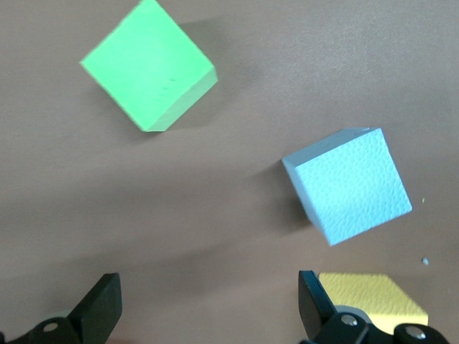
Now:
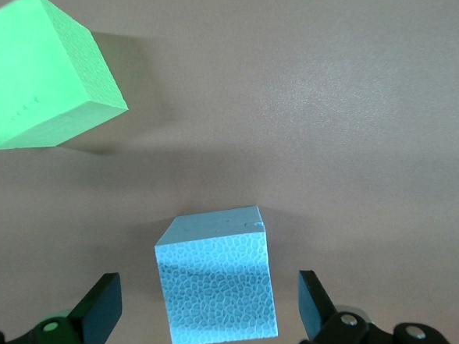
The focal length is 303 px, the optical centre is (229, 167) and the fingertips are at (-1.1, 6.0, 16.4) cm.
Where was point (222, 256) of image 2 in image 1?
[352, 157]
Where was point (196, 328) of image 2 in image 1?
[345, 223]
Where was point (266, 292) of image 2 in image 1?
[394, 176]
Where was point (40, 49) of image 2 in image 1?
[165, 39]
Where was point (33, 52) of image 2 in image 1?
[160, 43]
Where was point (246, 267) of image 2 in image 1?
[372, 160]
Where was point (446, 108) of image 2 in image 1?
out of view
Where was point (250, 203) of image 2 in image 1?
[340, 128]
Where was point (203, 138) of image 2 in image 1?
[284, 86]
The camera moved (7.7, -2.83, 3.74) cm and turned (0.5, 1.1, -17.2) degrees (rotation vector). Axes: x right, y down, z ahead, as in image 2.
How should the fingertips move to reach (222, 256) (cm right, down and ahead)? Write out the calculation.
Match in image 1: (352, 157)
Lens distortion: small
With the camera's turn undone = (352, 157) rotated by (-0.5, -1.1, 17.2) degrees = (342, 195)
Disparity in x = 342 - 222 = 120 px
Pixels from centre = 342 - 229 = 113 px
Depth = (focal length · move right - pixels from centre · move ahead) / disparity = (303 · 7.7 - 113 · 3.74) / 120 = (2333.1 - 422.62) / 120 = 1910.48 / 120 = 15.9 cm
Right of the camera = (x - centre x) · depth / focal length = (222 - 229) · 15.9 / 303 = -0.4 cm
Down from the camera = (y - centre y) · depth / focal length = (256 - 167) · 15.9 / 303 = 4.7 cm
Offset = (right, down, depth) - fingertips = (-0.4, 4.7, 15.9) - (-1.1, 6.0, 16.4) = (0.7, -1.3, -0.5) cm
Is that point where the fingertips would close? maybe
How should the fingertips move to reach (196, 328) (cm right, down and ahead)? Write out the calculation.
Match in image 1: (345, 223)
Lens distortion: small
With the camera's turn undone = (345, 223) rotated by (-0.5, -1.1, 17.2) degrees = (317, 256)
Disparity in x = 317 - 196 = 121 px
Pixels from centre = 317 - 229 = 88 px
Depth = (focal length · move right - pixels from centre · move ahead) / disparity = (303 · 7.7 - 88 · 3.74) / 121 = (2333.1 - 329.12) / 121 = 2003.98 / 121 = 16.6 cm
Right of the camera = (x - centre x) · depth / focal length = (196 - 229) · 16.6 / 303 = -1.8 cm
Down from the camera = (y - centre y) · depth / focal length = (328 - 167) · 16.6 / 303 = 8.8 cm
Offset = (right, down, depth) - fingertips = (-1.8, 8.8, 16.6) - (-1.1, 6.0, 16.4) = (-0.7, 2.8, 0.2) cm
Is that point where the fingertips would close? no
